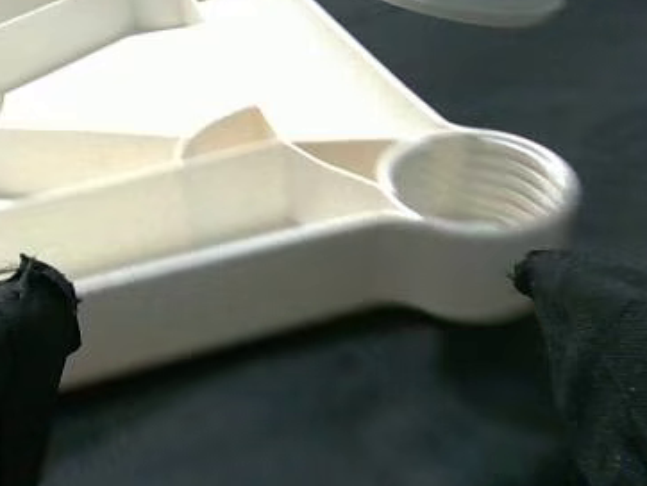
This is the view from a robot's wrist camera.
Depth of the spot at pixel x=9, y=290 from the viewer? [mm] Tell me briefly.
The spot at pixel x=9, y=290 has a depth from the camera of 85 millimetres.
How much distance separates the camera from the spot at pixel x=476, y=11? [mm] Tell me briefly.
Relative to the camera, the spot at pixel x=476, y=11 sits at a depth of 173 millimetres.
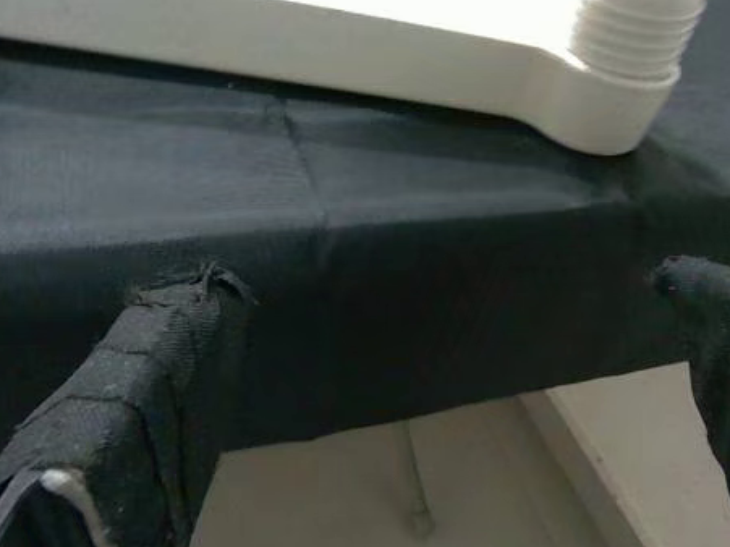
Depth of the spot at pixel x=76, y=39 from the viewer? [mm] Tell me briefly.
The spot at pixel x=76, y=39 has a depth from the camera of 232 millimetres.
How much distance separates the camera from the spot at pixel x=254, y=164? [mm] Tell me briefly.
Relative to the camera, the spot at pixel x=254, y=164 sits at a depth of 208 millimetres.
